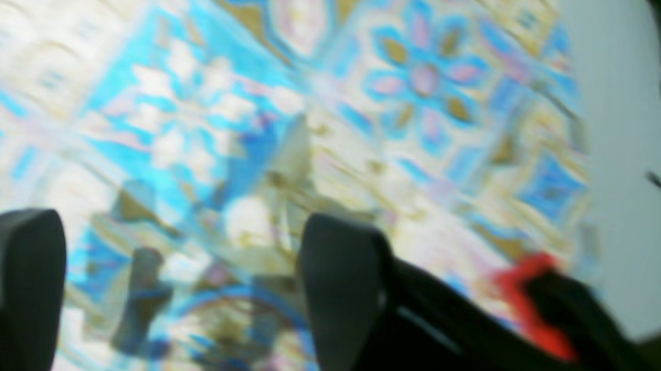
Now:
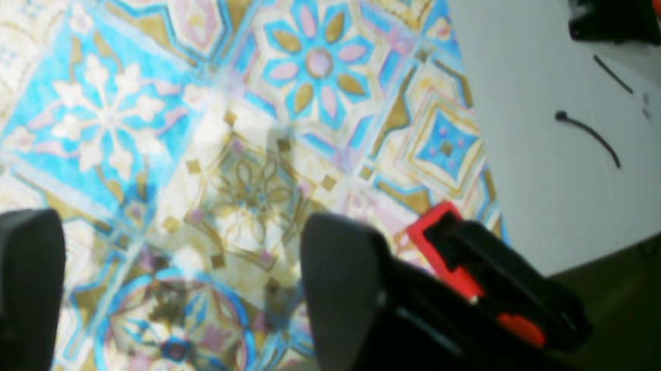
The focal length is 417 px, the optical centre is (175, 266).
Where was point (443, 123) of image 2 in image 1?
[549, 164]
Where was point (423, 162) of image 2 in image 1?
[523, 204]
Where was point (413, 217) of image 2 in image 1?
[504, 263]
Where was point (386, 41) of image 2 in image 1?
[500, 64]
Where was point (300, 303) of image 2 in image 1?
hidden
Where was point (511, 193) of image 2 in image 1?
[607, 247]
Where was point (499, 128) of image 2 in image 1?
[606, 174]
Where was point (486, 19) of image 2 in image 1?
[611, 53]
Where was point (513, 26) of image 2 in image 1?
[638, 64]
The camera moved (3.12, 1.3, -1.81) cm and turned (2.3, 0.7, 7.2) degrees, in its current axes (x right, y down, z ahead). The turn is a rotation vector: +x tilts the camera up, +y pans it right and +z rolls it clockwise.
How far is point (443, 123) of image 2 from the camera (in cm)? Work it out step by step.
In image 1: (549, 164)
Lens distortion: small
Without the rotation = (549, 164) rotated by (-2.3, -0.7, -7.2) degrees = (522, 138)
Parallax in x = 522 − 443 = 79 px
Pixels from centre = 522 − 175 = 347 px
Depth = (focal length × move right − pixels from centre × move ahead) ÷ parallax = (417 × 3.12 − 347 × (-1.81)) ÷ 79 = (1301.04 − (-628.07)) ÷ 79 = 1929.11 ÷ 79 = 24.4 cm
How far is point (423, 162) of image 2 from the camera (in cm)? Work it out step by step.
In image 1: (523, 204)
Lens distortion: small
Without the rotation = (523, 204) rotated by (-2.3, -0.7, -7.2) degrees = (503, 180)
Parallax in x = 503 − 423 = 80 px
Pixels from centre = 503 − 175 = 328 px
Depth = (focal length × move right − pixels from centre × move ahead) ÷ parallax = (417 × 3.12 − 328 × (-1.81)) ÷ 80 = (1301.04 − (-593.68)) ÷ 80 = 1894.72 ÷ 80 = 23.7 cm
